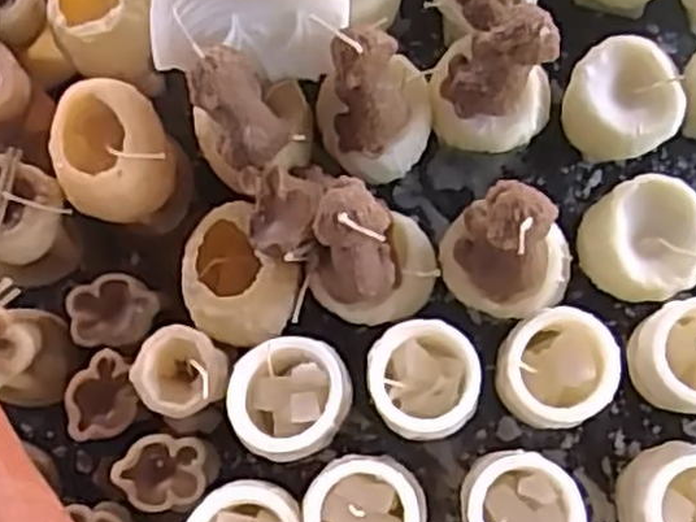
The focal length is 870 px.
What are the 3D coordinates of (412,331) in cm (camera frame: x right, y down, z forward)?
(3.5, 3.8, 46.1)

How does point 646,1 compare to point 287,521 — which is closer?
point 287,521

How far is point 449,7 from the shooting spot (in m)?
0.53

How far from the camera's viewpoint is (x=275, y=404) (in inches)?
19.11

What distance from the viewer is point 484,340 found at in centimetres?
57.3

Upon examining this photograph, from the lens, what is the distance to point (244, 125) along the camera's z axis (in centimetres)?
47.9

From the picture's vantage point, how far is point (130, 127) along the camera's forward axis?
50.9cm

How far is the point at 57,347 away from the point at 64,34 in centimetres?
18.8

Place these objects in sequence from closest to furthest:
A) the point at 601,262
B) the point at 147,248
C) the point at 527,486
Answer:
1. the point at 527,486
2. the point at 601,262
3. the point at 147,248

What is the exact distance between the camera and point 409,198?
58.4 centimetres

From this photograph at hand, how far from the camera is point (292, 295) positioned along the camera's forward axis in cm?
51.1

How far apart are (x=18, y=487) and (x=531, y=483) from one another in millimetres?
246

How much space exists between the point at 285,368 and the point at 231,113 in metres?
0.14

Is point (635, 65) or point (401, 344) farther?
point (635, 65)

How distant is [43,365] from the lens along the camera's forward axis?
537 mm

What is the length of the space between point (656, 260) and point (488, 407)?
13.8 cm

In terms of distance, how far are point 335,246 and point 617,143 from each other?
0.620 ft

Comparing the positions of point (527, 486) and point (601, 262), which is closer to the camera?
point (527, 486)

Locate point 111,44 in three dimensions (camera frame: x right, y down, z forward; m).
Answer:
(-0.141, -0.129, 0.538)

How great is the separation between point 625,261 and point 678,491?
133 millimetres

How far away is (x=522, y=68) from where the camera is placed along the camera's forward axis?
1.577 feet

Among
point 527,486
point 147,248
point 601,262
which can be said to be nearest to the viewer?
point 527,486

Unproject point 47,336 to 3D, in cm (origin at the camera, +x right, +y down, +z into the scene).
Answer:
(-18.1, 4.6, 54.4)
